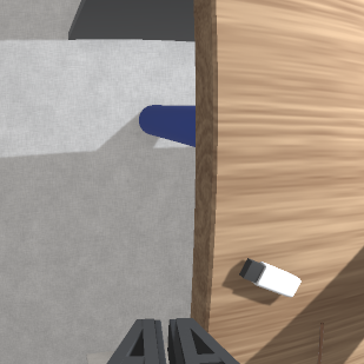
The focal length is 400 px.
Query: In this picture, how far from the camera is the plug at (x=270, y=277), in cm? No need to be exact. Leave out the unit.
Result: 24
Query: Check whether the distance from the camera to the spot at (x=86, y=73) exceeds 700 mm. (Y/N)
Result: Y.
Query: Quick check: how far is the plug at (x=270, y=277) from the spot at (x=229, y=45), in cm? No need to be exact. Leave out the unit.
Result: 14
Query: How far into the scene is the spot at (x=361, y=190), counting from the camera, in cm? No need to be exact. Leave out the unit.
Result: 27
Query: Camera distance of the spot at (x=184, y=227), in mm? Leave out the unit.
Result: 1270
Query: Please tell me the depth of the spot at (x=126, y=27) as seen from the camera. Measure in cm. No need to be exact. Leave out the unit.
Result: 92
